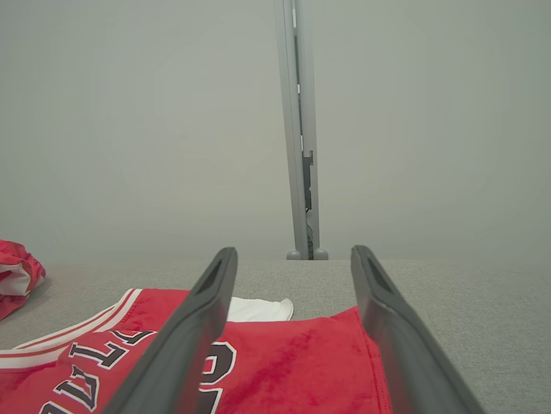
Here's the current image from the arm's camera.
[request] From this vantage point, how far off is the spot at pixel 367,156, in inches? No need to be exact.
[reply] About 26 in from the camera.
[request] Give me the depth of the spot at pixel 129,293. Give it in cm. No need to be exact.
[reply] Close to 34 cm.
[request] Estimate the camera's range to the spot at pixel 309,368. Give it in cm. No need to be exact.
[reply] Close to 23 cm.
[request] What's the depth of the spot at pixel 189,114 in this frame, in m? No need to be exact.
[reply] Estimated at 0.70 m.
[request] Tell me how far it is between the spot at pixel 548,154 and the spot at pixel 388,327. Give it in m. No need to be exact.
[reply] That's roughly 0.78 m.
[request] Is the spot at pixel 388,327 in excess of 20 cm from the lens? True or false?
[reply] false
